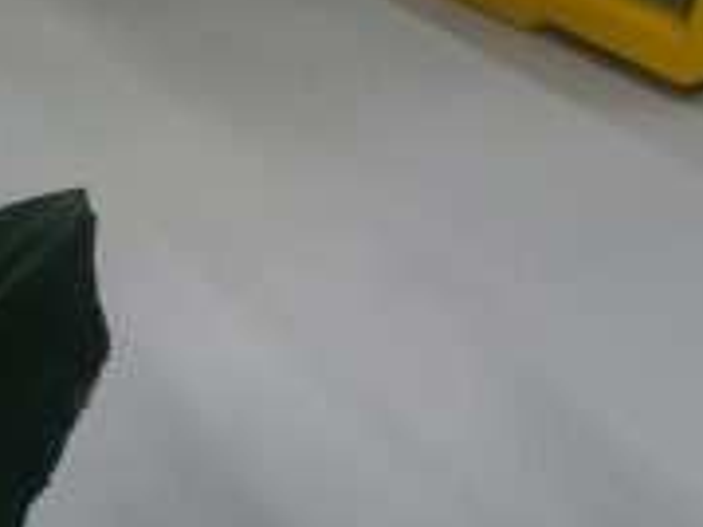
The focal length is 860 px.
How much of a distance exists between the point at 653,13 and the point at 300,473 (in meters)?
0.207

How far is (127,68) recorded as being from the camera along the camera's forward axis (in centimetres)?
28.5

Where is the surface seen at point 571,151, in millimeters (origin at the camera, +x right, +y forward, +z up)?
(70, 269, 36)

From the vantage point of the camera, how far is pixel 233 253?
22.4 cm

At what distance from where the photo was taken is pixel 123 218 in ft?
0.757

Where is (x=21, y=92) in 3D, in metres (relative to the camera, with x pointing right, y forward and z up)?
(-0.105, 0.270, 0.055)

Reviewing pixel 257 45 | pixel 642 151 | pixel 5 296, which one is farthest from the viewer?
pixel 257 45

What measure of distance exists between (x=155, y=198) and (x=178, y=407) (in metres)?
0.072

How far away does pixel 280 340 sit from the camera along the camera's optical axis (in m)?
0.204

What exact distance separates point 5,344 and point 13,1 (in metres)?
0.276

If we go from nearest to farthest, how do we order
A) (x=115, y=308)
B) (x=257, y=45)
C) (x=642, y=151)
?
(x=115, y=308) → (x=642, y=151) → (x=257, y=45)

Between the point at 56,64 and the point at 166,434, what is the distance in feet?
0.507

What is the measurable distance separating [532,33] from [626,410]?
0.588 feet

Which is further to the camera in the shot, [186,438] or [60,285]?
[186,438]

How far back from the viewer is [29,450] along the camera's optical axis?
82 millimetres

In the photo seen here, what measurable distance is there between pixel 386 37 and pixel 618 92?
0.285 feet

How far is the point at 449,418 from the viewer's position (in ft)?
0.627

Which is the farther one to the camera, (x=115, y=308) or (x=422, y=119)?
(x=422, y=119)

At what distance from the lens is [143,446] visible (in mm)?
181

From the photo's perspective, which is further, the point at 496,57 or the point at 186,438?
the point at 496,57

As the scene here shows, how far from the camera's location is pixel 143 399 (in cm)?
18.9

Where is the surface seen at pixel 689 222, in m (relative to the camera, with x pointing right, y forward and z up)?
(0.099, 0.248, 0.012)

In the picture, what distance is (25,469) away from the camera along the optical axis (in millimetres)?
81
